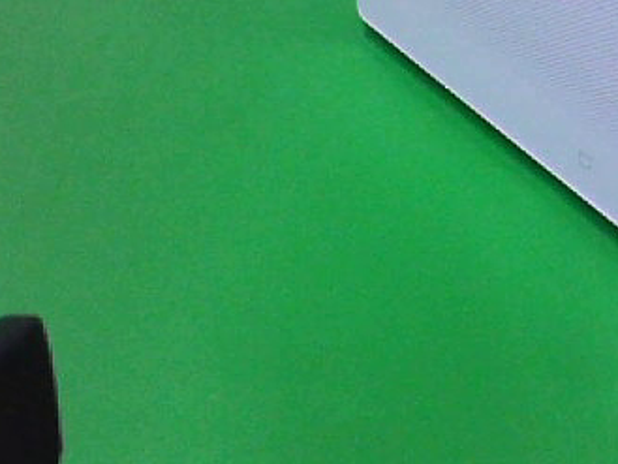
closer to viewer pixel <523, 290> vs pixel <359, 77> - pixel <523, 290>
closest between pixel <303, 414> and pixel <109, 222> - pixel <303, 414>
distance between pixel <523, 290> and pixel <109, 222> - 8.2 inches
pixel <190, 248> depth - 18.4 inches
